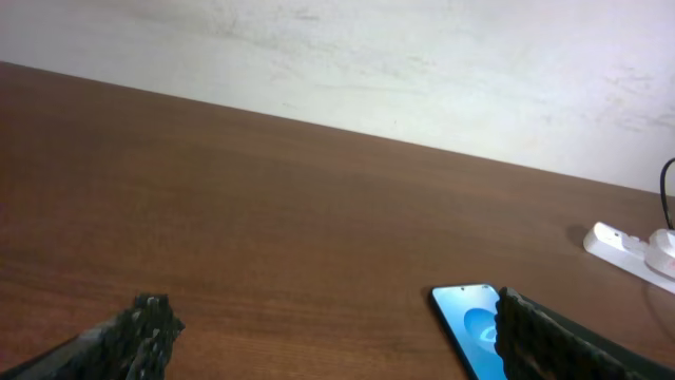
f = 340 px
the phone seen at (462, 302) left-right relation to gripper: right
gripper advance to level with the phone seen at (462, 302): 0.174 metres
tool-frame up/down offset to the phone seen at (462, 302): 0.166 metres down
